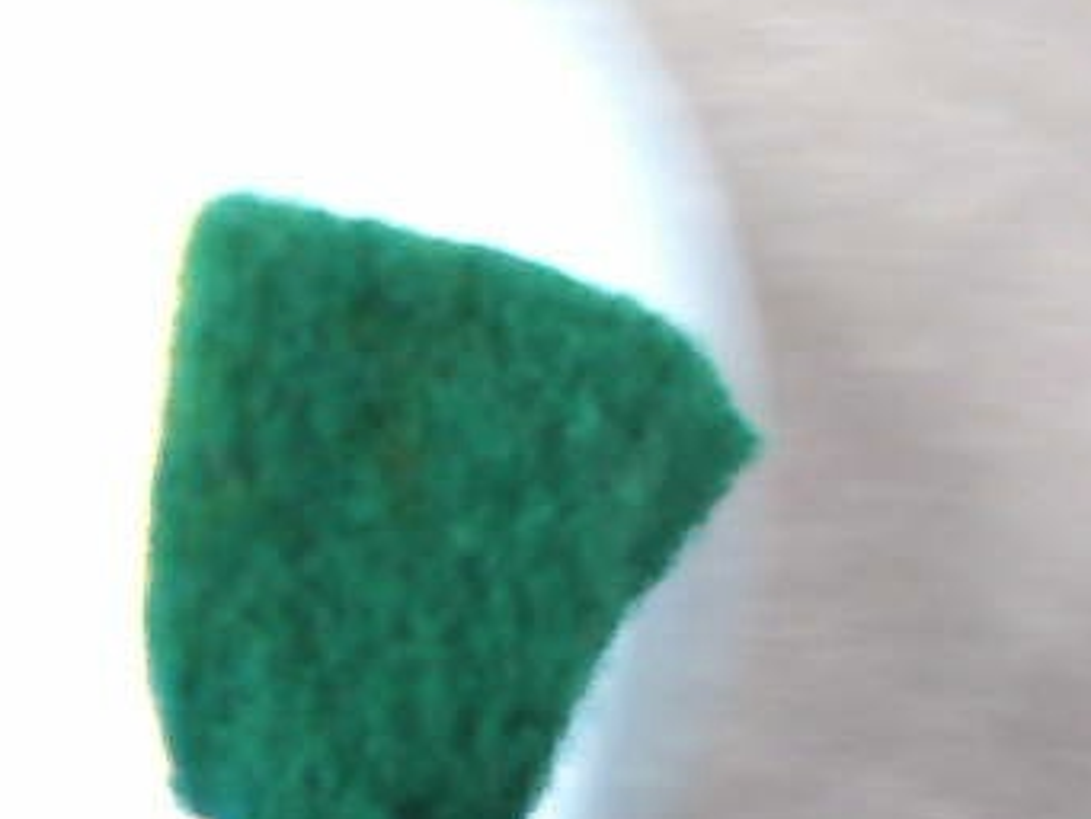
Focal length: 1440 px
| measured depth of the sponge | 0.102 metres. |
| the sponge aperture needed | 0.033 metres. |
